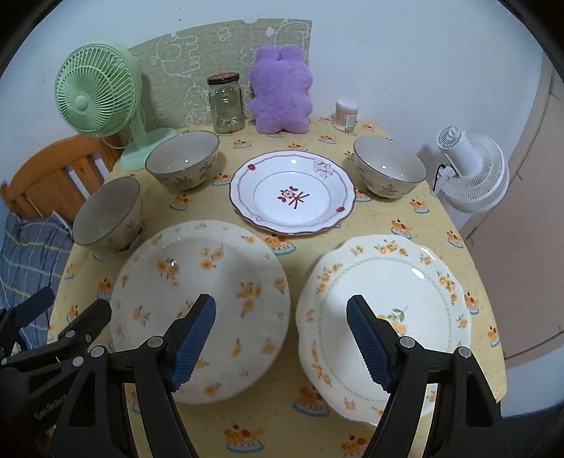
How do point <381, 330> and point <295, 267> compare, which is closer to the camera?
point <381, 330>
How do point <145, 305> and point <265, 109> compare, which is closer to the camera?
point <145, 305>
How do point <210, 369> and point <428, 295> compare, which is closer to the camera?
point <210, 369>
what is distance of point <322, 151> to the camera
39.8cm
